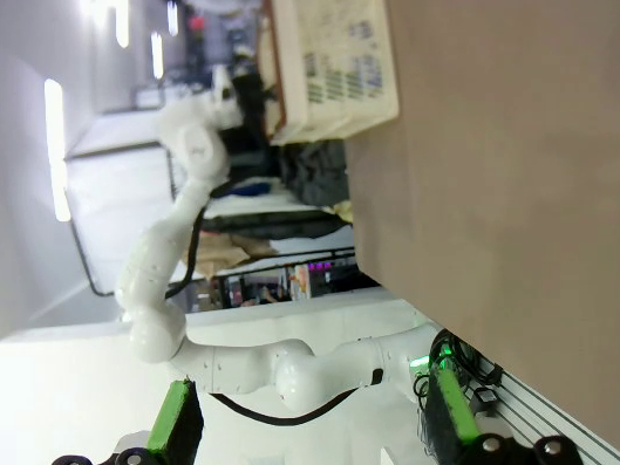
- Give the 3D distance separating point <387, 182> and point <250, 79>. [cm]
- approximately 35.4 cm
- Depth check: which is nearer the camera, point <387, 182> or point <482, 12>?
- point <482, 12>
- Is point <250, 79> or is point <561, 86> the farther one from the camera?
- point <250, 79>
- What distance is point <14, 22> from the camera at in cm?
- approximately 207.8 cm
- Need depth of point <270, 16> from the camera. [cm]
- approximately 63.0 cm
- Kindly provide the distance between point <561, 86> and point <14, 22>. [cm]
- approximately 304.0 cm
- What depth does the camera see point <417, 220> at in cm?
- approximately 68.1 cm
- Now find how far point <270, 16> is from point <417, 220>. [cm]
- approximately 41.0 cm
